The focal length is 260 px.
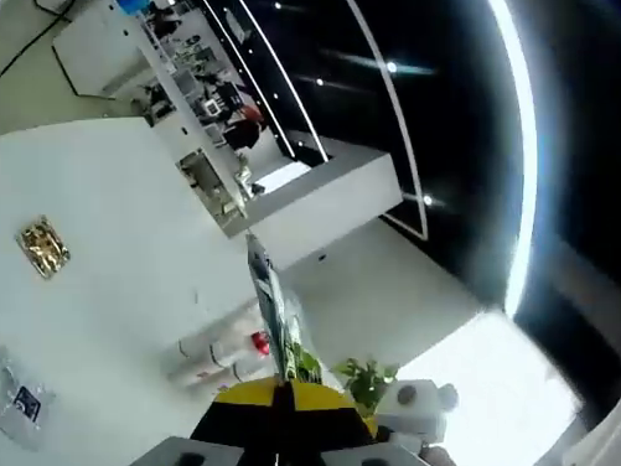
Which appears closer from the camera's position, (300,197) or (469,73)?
(469,73)

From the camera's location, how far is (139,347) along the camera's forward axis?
9.50 inches

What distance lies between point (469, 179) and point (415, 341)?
1.735 metres

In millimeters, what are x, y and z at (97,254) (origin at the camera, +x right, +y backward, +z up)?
(-270, -253, -20)

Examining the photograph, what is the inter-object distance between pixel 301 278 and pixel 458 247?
213.4 centimetres

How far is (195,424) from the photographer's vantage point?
9.51 inches

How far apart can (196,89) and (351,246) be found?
3447 millimetres

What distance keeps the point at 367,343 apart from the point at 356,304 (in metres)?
0.552

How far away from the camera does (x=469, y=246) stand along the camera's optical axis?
8.636 ft

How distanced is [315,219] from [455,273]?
6.107 feet

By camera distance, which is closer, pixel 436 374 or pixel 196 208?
pixel 196 208

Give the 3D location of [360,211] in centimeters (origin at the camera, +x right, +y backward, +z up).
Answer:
(59.4, -310.1, 26.3)

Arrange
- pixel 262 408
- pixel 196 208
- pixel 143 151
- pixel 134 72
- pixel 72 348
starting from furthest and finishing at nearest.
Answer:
1. pixel 134 72
2. pixel 196 208
3. pixel 143 151
4. pixel 72 348
5. pixel 262 408

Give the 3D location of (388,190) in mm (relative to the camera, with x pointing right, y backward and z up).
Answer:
(962, -3107, 535)

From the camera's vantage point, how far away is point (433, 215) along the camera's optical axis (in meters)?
3.021

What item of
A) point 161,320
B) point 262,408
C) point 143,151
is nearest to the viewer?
point 262,408

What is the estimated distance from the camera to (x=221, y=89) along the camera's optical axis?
4150 mm

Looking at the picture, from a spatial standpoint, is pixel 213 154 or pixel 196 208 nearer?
pixel 196 208

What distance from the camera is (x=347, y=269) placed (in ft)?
11.448

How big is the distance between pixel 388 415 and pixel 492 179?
2.469m

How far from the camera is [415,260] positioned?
3.241 metres

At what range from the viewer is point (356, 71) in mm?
2830

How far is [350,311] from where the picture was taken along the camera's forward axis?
2961 millimetres
